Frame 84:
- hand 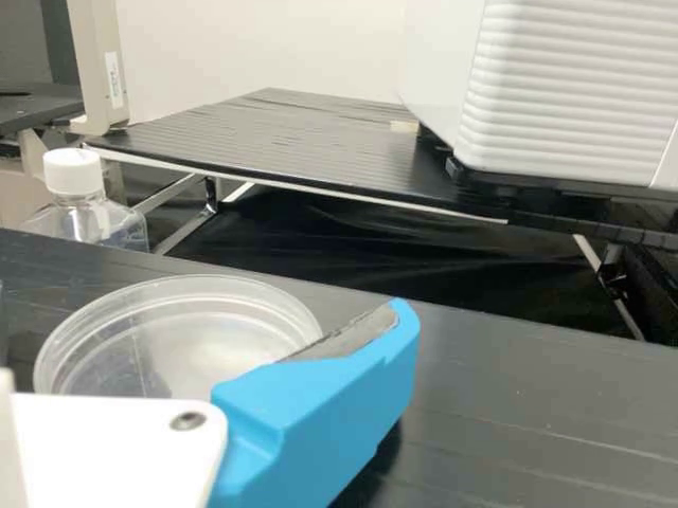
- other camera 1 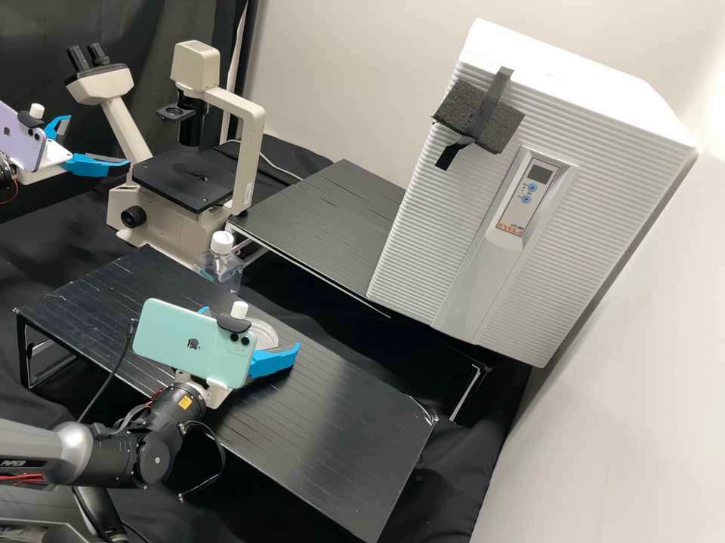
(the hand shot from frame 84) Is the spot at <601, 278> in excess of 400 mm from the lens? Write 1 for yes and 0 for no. 1
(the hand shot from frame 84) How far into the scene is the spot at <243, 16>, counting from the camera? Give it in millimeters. roughly 1048 mm
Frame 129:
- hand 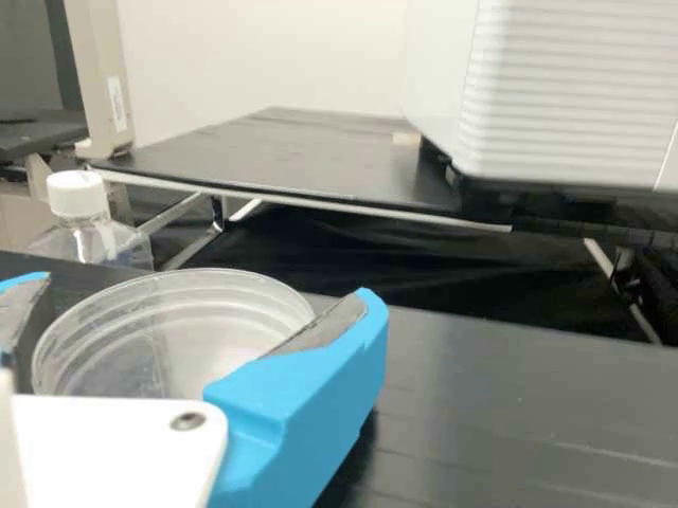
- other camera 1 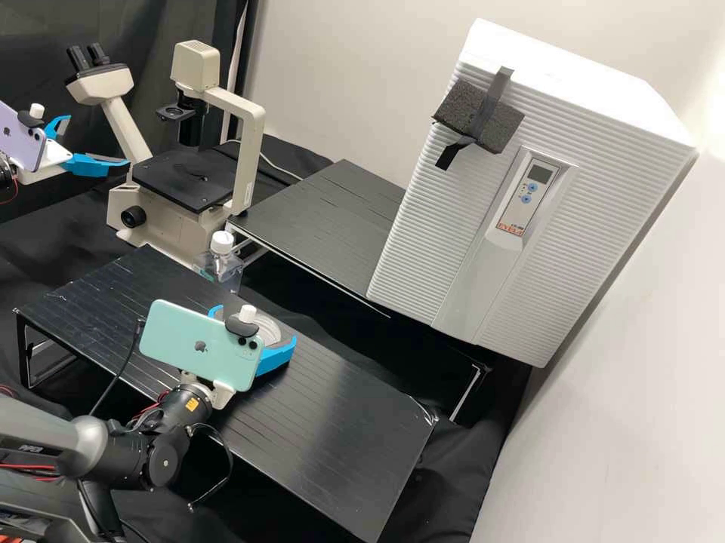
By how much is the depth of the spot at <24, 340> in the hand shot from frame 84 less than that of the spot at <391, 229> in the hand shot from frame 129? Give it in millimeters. 625 mm
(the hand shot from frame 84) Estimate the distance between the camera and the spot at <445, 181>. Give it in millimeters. roughly 458 mm
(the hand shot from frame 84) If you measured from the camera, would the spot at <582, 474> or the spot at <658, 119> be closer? the spot at <582, 474>
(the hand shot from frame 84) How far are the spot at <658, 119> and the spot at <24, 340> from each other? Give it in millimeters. roughly 370 mm
